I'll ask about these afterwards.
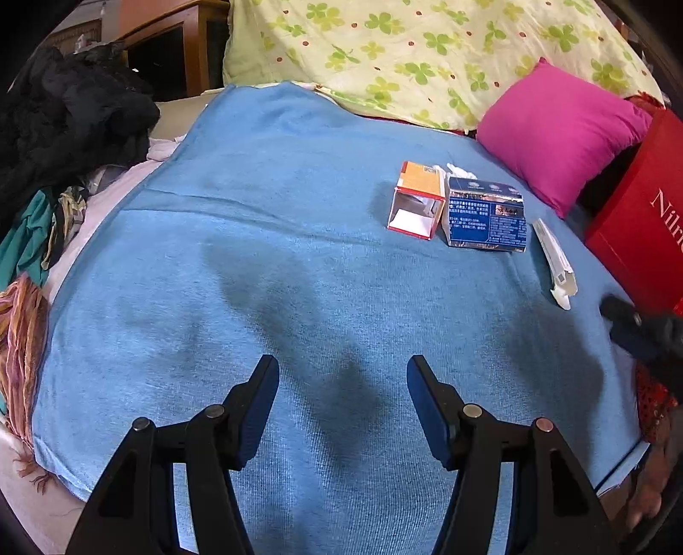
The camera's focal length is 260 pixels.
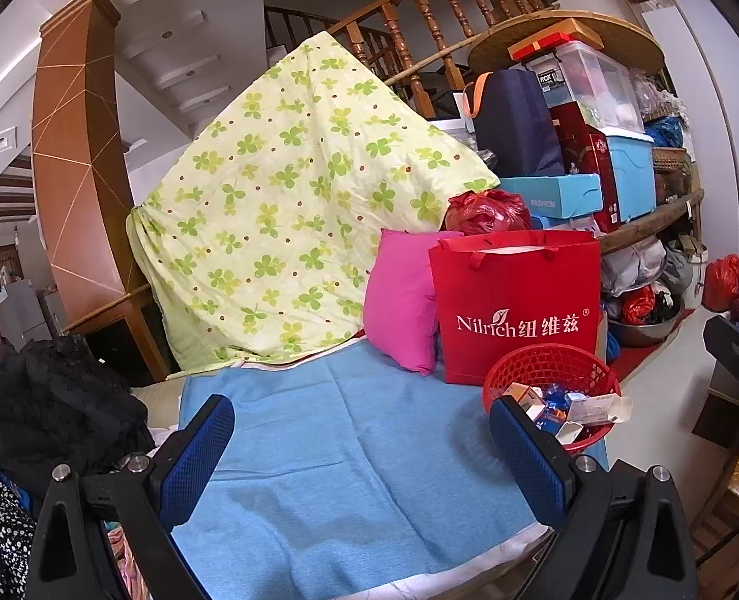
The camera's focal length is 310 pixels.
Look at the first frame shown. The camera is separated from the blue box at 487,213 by 8.6 in.
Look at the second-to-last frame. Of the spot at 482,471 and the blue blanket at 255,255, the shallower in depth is the spot at 482,471.
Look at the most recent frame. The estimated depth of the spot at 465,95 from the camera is 30.7 in.
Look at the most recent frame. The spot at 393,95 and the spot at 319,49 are 19.8 in apart.
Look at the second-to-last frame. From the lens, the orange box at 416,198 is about 8.7 in away.
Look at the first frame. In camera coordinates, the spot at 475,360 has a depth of 6.8 in.
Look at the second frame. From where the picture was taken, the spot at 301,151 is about 47.3 in away.
